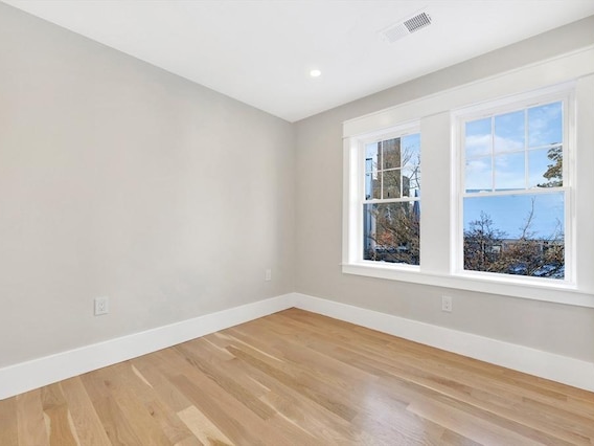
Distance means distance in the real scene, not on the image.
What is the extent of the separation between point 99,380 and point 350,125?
10.7ft

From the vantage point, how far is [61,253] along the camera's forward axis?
2083 mm

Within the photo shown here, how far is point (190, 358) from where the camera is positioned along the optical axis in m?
2.38

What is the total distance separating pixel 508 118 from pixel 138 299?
11.5 ft

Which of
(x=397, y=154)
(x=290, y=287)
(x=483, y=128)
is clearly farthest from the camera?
(x=290, y=287)

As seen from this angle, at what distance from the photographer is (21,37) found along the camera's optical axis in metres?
1.95

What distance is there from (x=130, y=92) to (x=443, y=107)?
273 centimetres

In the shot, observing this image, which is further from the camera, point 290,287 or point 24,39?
point 290,287

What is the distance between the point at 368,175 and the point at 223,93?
6.10ft

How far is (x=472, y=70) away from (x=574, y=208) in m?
1.36

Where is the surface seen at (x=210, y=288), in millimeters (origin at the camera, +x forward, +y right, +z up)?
(2990, -892, -679)

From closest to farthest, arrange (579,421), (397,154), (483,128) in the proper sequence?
1. (579,421)
2. (483,128)
3. (397,154)

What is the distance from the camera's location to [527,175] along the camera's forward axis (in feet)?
7.33

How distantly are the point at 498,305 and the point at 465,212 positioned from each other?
824 mm

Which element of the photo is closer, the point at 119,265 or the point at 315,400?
the point at 315,400

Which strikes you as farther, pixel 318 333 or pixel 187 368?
pixel 318 333

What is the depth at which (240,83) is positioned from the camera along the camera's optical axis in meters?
2.87

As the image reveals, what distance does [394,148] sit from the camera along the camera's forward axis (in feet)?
10.3

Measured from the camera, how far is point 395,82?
2.82 meters

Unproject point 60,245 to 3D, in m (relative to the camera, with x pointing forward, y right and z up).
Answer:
(2.08, -1.69, -0.16)

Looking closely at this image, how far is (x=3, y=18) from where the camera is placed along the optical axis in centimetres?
189

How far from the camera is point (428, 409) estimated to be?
5.53ft

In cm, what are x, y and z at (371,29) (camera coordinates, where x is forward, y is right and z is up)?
(208, 55, 142)
